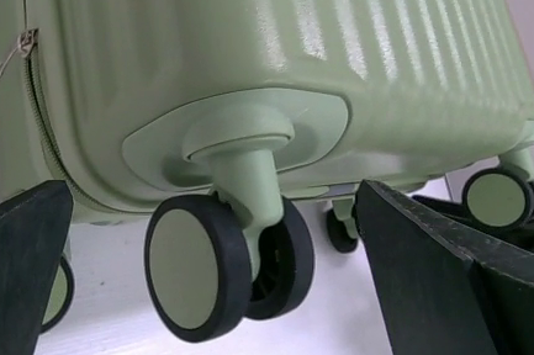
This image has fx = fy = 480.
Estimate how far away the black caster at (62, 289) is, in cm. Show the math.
True span ≈ 3.9 cm
Edges: (52, 327), (69, 267)
Span in pixels = √((69 - 52)² + (327 - 267)²) = 62 px
Depth = focal length · true span / span in pixels = 480 · 3.9 / 62 = 30.2 cm
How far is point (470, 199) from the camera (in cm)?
44.8
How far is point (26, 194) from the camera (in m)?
0.130
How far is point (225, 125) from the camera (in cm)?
18.7
